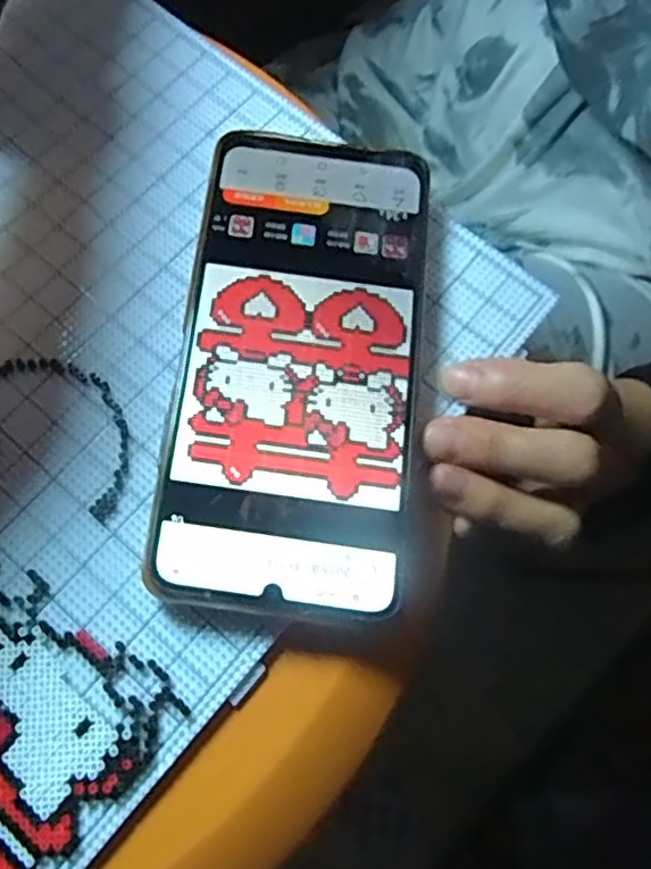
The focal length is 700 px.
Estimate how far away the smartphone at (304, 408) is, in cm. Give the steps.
Edges: (342, 144), (273, 616)
Physical size parallel to the image plane ≈ 16.0 cm
Size in pixels = √((342 − 273)² + (616 − 144)²) = 477 px
Distance from the camera = focal length × physical size ÷ size in pixels = 700 × 16.0 ÷ 477 = 23.5 cm
